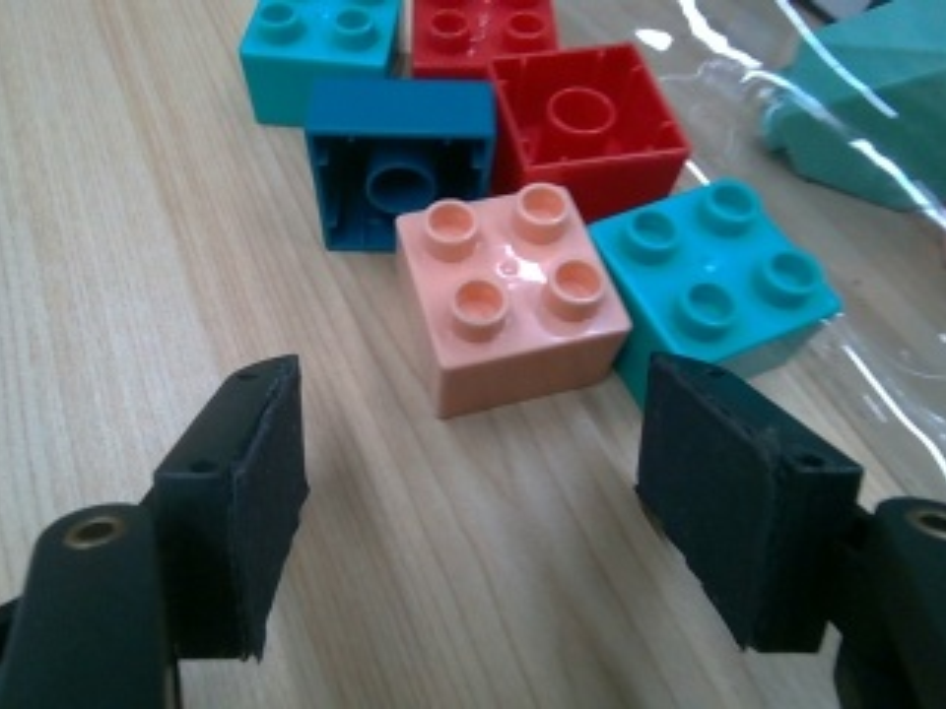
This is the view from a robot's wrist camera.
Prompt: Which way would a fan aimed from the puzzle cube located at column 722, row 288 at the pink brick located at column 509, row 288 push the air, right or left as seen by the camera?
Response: left

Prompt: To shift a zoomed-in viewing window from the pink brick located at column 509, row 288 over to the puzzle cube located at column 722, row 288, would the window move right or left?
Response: right

